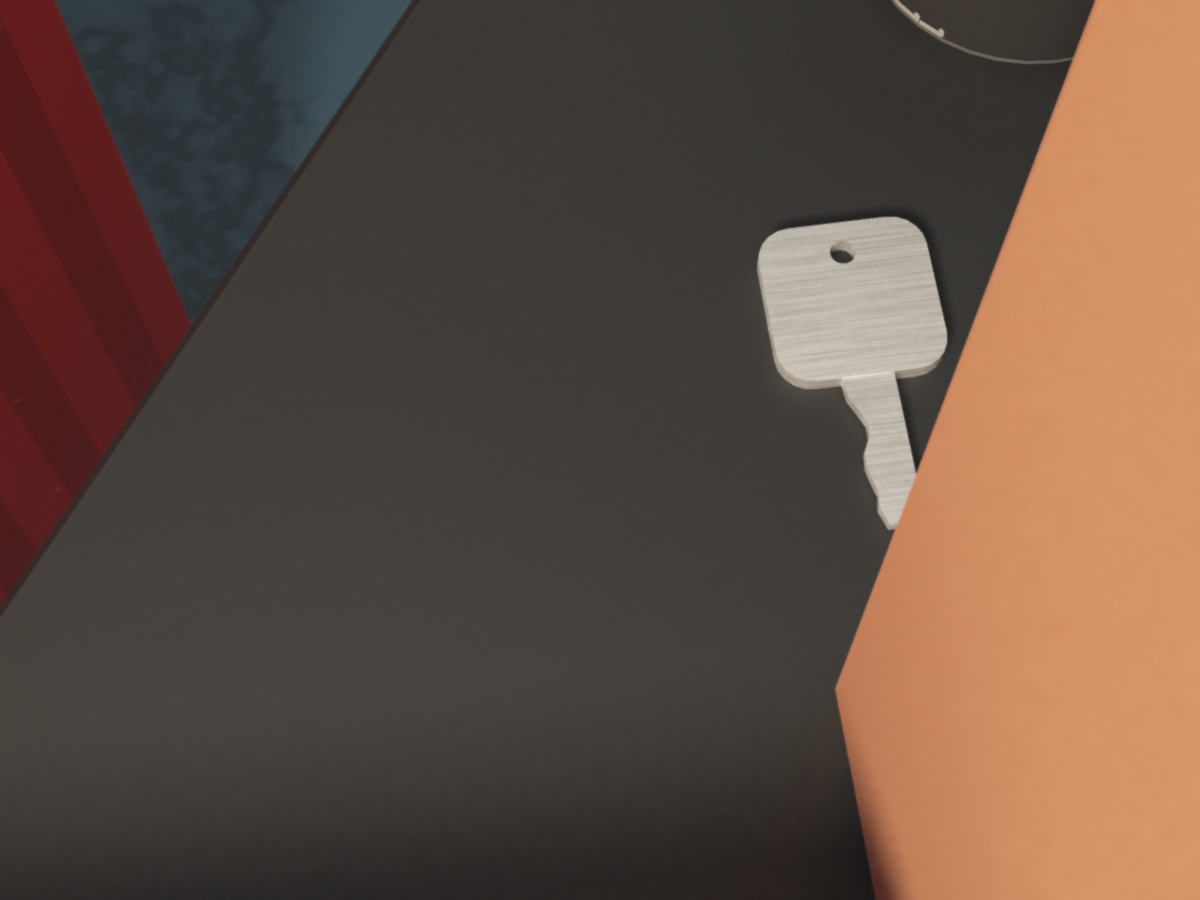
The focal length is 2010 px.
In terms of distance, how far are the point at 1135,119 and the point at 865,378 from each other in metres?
0.173

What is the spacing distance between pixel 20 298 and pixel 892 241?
590 millimetres

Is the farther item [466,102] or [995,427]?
[466,102]

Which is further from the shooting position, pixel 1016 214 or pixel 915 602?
pixel 915 602

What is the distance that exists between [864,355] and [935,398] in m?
0.013

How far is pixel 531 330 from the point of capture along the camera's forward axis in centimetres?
30.9

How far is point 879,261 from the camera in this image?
0.310 meters

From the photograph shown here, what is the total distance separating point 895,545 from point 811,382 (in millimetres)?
77

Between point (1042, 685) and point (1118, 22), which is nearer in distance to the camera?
point (1118, 22)

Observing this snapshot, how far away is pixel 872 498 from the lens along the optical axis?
29.8 cm

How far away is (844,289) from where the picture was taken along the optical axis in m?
0.308

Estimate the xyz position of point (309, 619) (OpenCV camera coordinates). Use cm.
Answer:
(-4.2, 2.5, 29.1)

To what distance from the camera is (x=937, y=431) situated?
200 mm

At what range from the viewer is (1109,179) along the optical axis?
137 millimetres

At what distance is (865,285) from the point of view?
1.012 ft

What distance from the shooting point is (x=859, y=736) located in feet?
0.889

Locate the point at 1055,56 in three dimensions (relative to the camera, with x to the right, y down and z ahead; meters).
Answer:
(0.073, -0.063, 0.321)

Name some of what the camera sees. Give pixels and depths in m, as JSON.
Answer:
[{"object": "key", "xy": [857, 329], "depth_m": 0.306}]
